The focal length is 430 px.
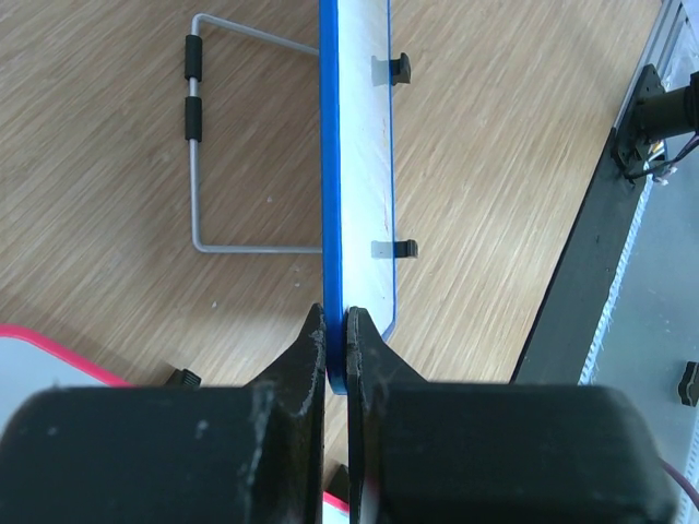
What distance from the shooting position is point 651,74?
64.5 cm

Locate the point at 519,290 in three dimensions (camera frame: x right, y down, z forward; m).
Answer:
(0.181, 0.029, 0.460)

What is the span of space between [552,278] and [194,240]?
40.2 centimetres

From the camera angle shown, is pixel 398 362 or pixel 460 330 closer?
pixel 398 362

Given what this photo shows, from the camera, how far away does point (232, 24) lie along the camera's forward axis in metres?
0.29

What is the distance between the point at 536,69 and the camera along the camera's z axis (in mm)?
493

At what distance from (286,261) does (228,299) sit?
0.162 feet

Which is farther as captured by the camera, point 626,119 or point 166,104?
point 626,119

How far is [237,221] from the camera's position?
0.29 metres

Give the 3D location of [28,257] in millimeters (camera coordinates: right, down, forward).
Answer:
(-170, -4, 224)

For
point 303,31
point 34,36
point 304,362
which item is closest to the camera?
point 304,362

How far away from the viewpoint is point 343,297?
0.13 meters

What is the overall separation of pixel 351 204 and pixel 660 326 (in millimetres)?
698

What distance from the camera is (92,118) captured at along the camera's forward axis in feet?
0.80

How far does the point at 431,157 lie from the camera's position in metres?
0.39

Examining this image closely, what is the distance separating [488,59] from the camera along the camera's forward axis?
1.459 ft

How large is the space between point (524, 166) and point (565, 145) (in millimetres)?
92
